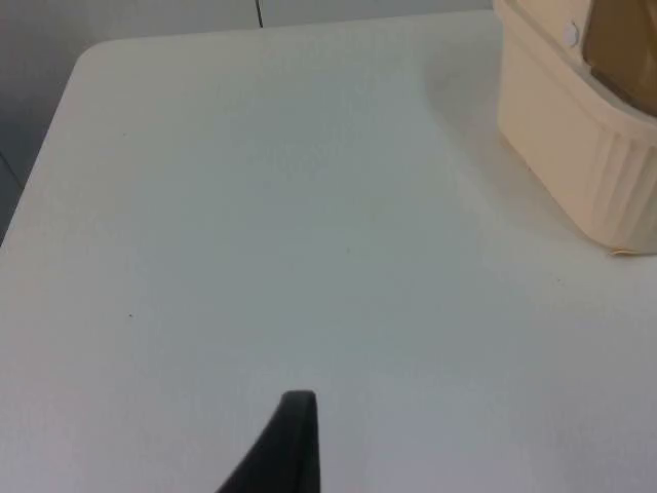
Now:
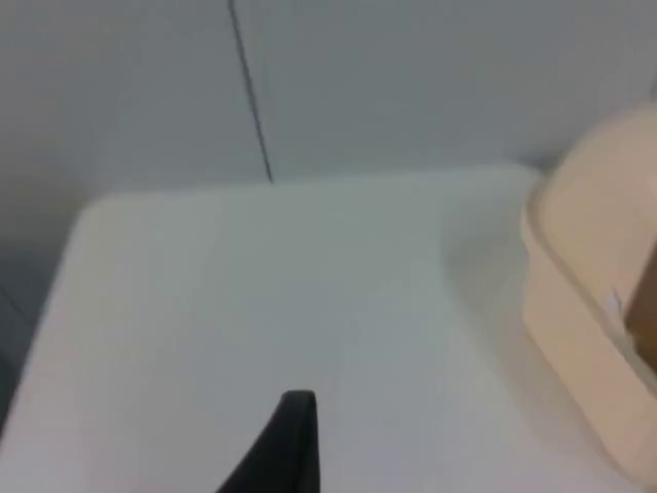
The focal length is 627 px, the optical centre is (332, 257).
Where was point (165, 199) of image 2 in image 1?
[161, 44]
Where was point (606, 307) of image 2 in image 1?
[566, 43]
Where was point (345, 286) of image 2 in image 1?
[331, 106]
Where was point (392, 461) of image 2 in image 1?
[371, 227]
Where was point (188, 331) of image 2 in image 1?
[182, 138]
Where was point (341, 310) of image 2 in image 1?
[327, 123]
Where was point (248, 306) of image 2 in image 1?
[240, 121]
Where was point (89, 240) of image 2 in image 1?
[88, 74]
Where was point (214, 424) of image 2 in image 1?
[206, 203]
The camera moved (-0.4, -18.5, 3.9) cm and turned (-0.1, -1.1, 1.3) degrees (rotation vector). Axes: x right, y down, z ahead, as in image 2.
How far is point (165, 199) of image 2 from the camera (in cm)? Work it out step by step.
In image 1: (161, 44)
Lens distortion: small
Corrected for the turn = (161, 44) rotated by (0.1, 1.1, -1.3) degrees = (169, 48)
Disparity in y = 48 - 199 = -151 px
Pixels from centre = 48 - 257 = -209 px
Depth = (focal length * move down - pixels from centre * move ahead) / disparity = (627 * (-18.5) - (-209) * 3.9) / (-151) = (-11599.5 - (-815.1)) / (-151) = -10784.4 / (-151) = 71.4 cm
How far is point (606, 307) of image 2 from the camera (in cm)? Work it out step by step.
In image 1: (566, 43)
Lens distortion: small
Corrected for the turn = (566, 43) rotated by (0.1, 1.1, -1.3) degrees = (575, 35)
Disparity in y = 35 - 307 = -272 px
Pixels from centre = 35 - 257 = -222 px
Depth = (focal length * move down - pixels from centre * move ahead) / disparity = (627 * (-18.5) - (-222) * 3.9) / (-272) = (-11599.5 - (-865.8)) / (-272) = -10733.7 / (-272) = 39.5 cm
